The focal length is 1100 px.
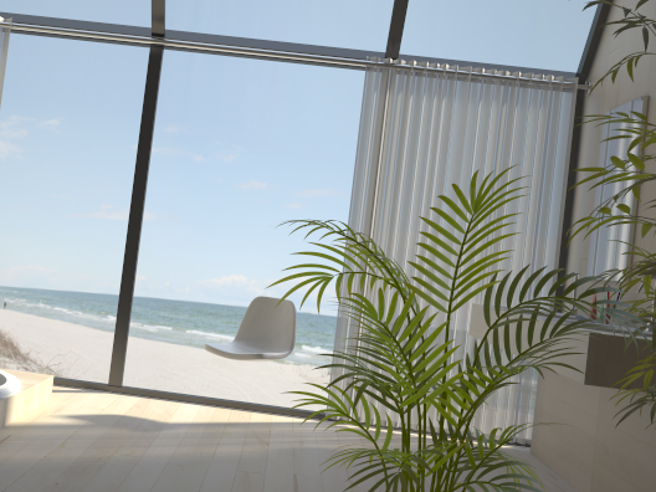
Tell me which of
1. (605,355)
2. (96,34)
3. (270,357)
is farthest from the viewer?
(96,34)

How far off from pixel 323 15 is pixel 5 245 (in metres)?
5.91

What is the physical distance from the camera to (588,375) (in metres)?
3.83

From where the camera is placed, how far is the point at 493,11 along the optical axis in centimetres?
1648

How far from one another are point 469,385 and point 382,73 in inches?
159

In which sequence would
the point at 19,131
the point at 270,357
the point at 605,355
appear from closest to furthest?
the point at 605,355 < the point at 270,357 < the point at 19,131

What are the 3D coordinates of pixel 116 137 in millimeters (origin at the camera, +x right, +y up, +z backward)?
(-3198, 1642, -16360)

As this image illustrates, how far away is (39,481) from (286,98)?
1318 cm

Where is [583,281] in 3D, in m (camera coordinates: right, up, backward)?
(0.61, -0.08, -2.73)

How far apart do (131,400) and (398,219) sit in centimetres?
182

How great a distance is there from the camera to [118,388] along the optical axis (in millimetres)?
6344

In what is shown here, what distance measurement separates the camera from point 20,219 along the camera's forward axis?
627 inches

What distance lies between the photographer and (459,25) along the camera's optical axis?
1655cm

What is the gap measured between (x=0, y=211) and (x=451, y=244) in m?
11.0

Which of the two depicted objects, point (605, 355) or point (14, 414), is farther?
point (14, 414)

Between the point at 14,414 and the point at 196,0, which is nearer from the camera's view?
the point at 14,414

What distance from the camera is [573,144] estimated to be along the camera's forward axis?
6.45 metres

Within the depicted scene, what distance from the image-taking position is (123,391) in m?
6.34

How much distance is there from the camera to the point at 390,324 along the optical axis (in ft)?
20.7

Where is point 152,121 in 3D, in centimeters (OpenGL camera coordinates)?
(-103, 73, -638)

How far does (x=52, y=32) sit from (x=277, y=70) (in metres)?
10.6

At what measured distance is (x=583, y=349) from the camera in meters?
3.88

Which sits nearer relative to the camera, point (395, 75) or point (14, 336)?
point (395, 75)
